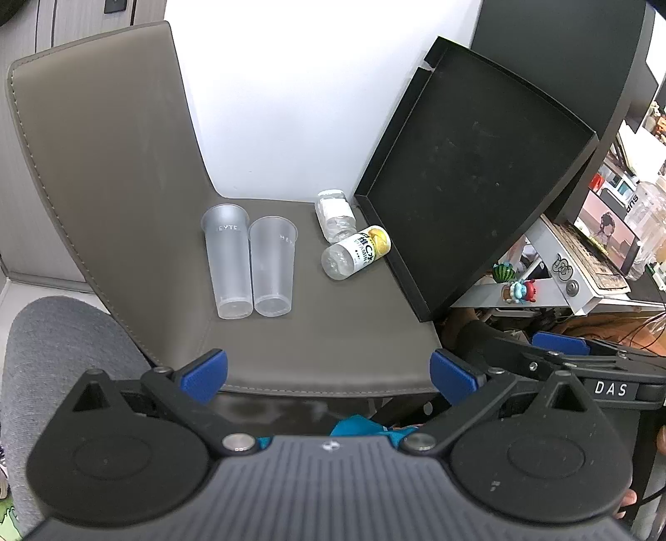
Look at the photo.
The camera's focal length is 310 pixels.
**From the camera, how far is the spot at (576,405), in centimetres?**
Approximately 6.6 cm

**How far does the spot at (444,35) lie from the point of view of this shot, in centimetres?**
Approximately 41.4 cm

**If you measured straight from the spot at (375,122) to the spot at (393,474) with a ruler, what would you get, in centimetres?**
Approximately 62.6 cm

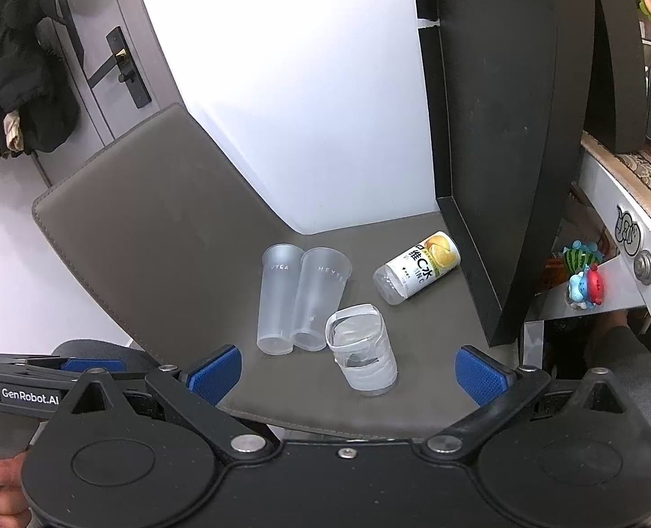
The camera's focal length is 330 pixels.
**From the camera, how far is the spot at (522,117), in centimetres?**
Approximately 25.1 cm

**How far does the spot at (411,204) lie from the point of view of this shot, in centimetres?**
Approximately 64.3 cm

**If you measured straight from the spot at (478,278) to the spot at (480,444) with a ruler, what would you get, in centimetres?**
Approximately 44.3 cm

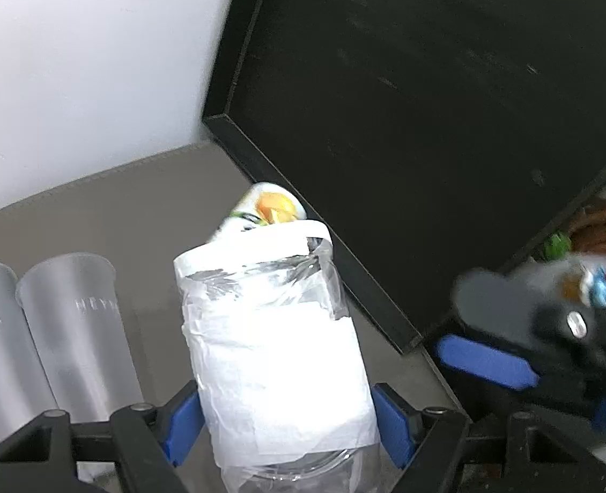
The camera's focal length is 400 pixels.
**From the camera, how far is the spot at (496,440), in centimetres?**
Approximately 8.2 cm

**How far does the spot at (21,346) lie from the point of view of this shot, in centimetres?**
Approximately 23.0 cm

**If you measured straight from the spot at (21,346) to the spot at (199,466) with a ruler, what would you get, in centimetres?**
Approximately 16.0 cm

